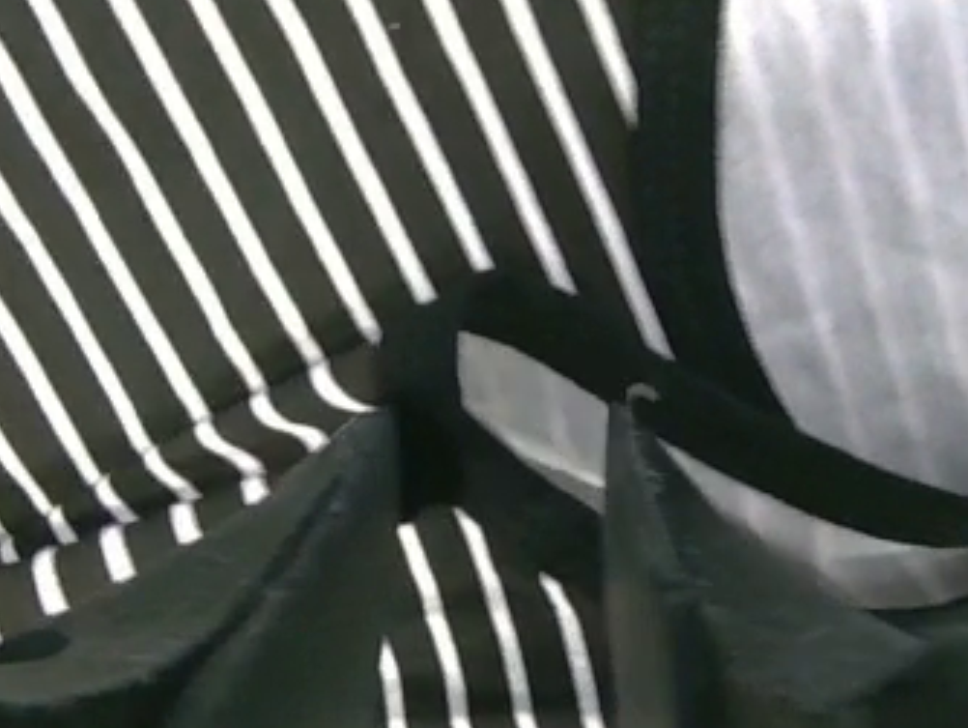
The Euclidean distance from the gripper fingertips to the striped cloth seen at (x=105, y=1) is 7.8 cm.
